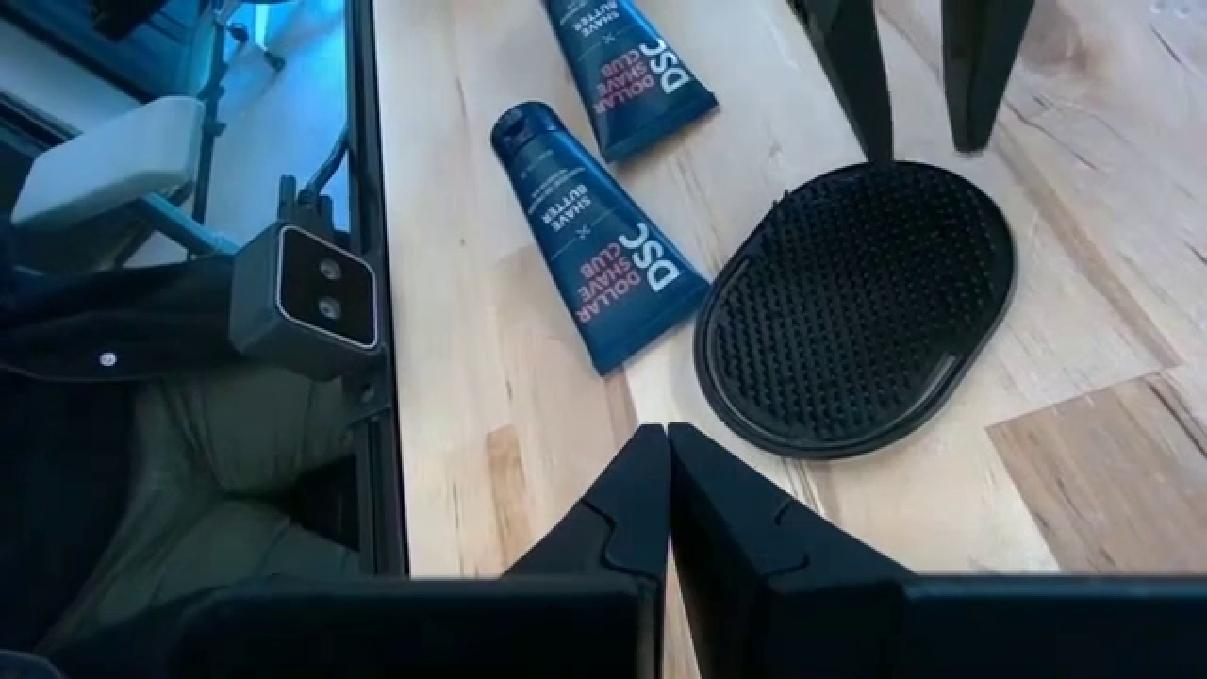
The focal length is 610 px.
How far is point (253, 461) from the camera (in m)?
0.519
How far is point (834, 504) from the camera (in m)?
0.160
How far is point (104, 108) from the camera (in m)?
2.045
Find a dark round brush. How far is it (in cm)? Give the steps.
Pixel: (859, 308)
Edge pixels: (751, 441), (956, 175)
Apparent size = sqrt((956 - 751)^2 + (441 - 175)^2) = 336 px
Actual size ≈ 9.6 cm
Distance = focal length * actual size / apparent size = 610 * 9.6 / 336 = 17.4 cm
